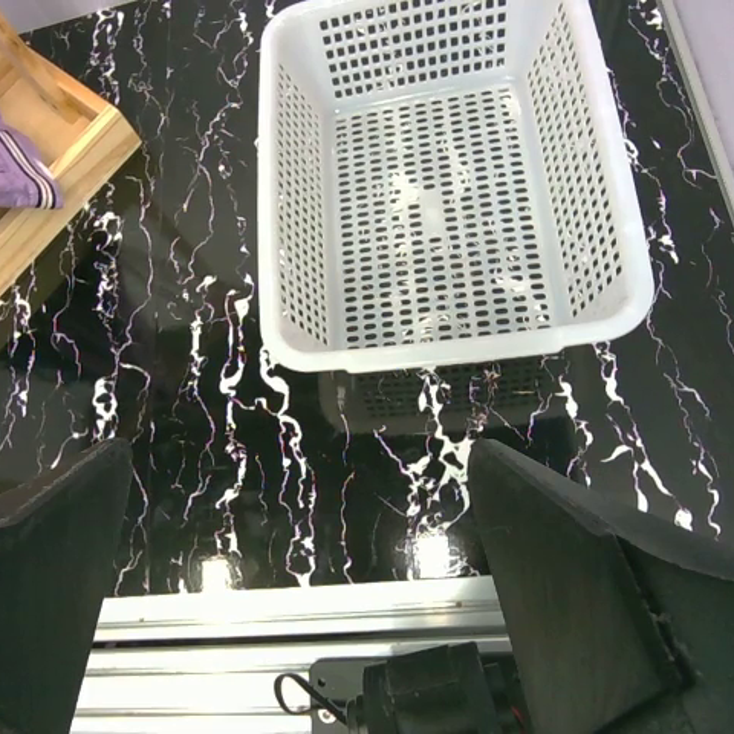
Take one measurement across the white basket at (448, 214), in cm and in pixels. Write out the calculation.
True span ≈ 26.9 cm
Opposite edges: (259, 185), (632, 185)
Span in pixels = 632 - 259 = 373 px
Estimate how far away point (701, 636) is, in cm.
6.3
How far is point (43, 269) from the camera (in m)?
0.64
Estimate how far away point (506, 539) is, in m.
0.12
